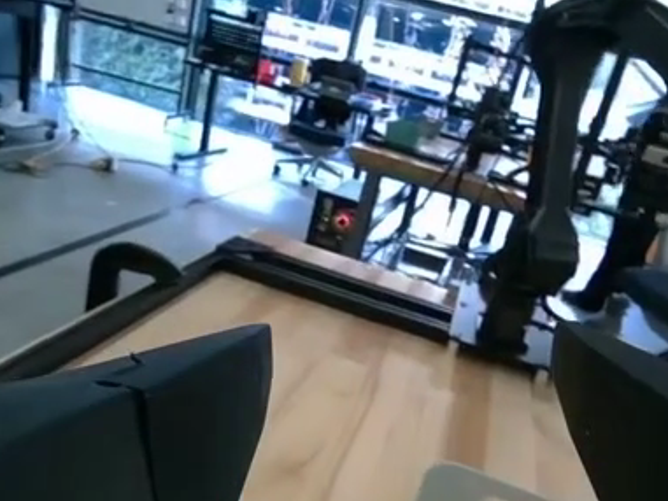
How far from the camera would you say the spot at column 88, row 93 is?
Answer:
Looks like 5.16 m.
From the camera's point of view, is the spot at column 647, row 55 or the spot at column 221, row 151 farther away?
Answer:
The spot at column 221, row 151, by depth.
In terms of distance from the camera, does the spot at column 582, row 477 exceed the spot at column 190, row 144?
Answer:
Nope
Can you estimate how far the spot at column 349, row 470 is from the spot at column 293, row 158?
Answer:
Roughly 4.33 m.
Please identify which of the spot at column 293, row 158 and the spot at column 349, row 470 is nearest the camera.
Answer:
The spot at column 349, row 470 is nearer the lens.
